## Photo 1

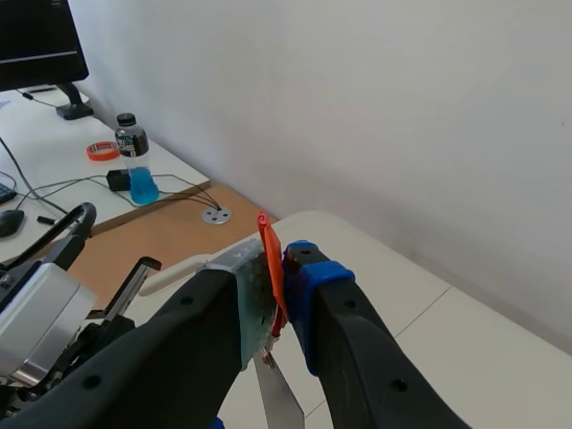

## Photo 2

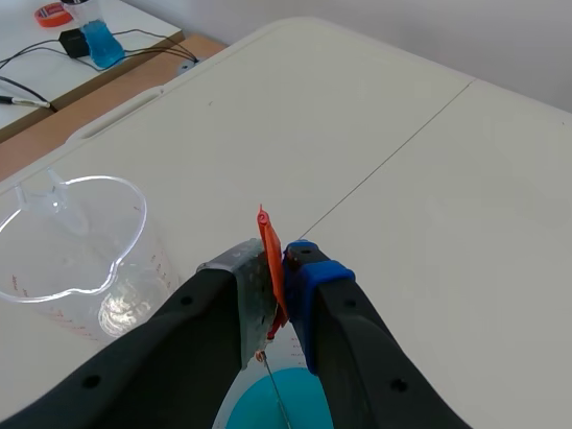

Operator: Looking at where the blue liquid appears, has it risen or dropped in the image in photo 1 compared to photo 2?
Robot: dropped
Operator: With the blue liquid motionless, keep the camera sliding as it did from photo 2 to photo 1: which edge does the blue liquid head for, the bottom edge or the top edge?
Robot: the bottom edge
